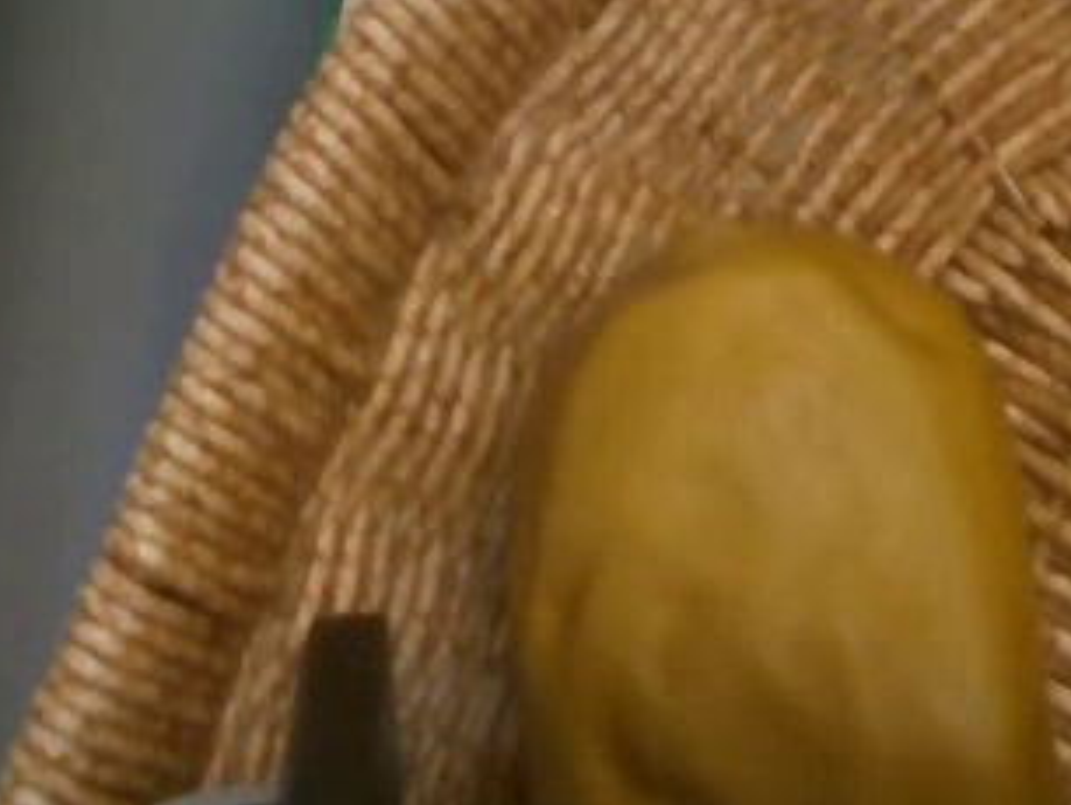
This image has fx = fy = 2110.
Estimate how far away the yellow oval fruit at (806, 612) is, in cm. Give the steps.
True size ≈ 4.9 cm
Edge pixels: (508, 645), (1037, 588)
Size in the image = √((1037 - 508)² + (645 - 588)²) = 532 px
Distance from the camera = focal length × true size / size in the image = 2110 × 4.9 / 532 = 19.4 cm
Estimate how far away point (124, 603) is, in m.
0.205
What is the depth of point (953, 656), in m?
0.191
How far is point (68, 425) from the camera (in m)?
0.510
